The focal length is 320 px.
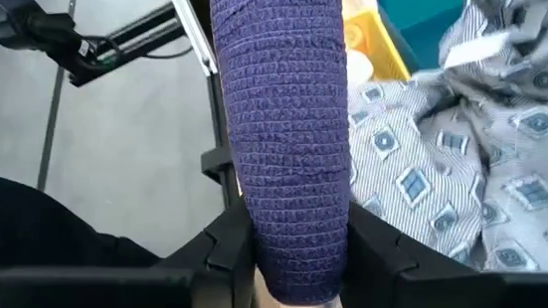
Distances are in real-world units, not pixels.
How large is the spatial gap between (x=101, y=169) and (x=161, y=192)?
0.410m

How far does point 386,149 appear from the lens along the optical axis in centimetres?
20.6

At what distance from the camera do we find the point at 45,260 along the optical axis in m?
0.641

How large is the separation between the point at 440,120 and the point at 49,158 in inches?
80.42

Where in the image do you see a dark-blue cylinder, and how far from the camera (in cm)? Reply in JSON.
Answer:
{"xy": [279, 118], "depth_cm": 7.6}

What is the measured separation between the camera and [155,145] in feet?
4.995

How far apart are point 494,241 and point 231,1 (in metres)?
0.186

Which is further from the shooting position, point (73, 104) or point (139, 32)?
point (73, 104)

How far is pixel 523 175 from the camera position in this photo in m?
0.174

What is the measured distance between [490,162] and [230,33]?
0.567ft

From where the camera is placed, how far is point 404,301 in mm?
58

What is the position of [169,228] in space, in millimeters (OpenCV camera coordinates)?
(-428, 302, 1315)

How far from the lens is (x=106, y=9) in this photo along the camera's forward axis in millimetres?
2184

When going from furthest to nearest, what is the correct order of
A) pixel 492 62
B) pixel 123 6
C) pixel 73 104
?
pixel 123 6 > pixel 73 104 > pixel 492 62

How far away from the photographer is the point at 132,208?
55.74 inches

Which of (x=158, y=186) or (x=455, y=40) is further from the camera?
(x=158, y=186)

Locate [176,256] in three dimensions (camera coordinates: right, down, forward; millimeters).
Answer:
(-19, 20, 64)

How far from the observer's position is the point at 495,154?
0.183m
